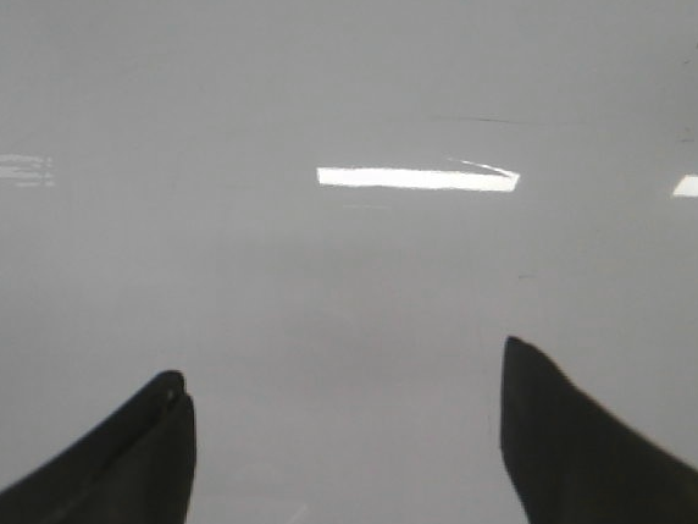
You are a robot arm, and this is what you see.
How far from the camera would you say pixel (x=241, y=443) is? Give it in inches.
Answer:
16.1 in
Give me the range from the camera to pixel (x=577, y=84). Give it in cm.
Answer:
38.2 cm
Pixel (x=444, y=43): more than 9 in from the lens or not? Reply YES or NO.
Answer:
YES
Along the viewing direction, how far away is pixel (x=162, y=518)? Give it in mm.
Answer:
102 mm
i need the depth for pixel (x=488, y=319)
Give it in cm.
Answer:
39.5 cm
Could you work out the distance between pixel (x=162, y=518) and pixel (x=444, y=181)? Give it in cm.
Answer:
31.6 cm
